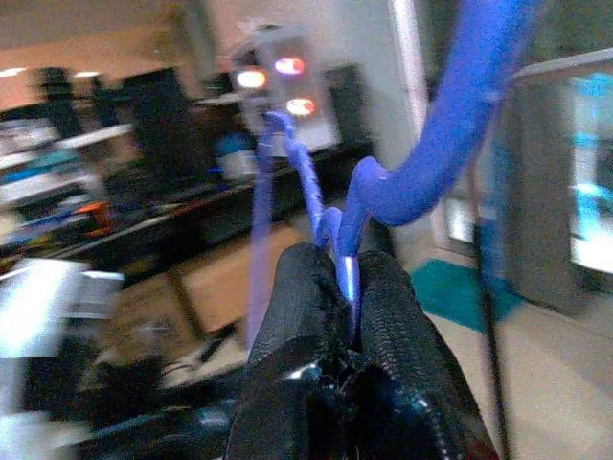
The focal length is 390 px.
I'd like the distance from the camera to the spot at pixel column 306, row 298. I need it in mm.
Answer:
The depth is 71 millimeters.
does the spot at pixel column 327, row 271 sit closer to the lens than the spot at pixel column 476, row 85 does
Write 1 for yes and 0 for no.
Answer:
0
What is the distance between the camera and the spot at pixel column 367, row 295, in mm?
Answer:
It's 73 millimeters away.
